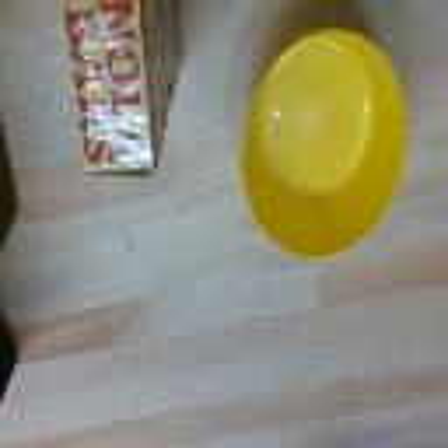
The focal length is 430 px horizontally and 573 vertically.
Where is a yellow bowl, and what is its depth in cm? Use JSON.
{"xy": [327, 138], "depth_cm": 32.0}
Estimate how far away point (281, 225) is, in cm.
31.4
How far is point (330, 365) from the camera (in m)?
0.392
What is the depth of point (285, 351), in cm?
38.6
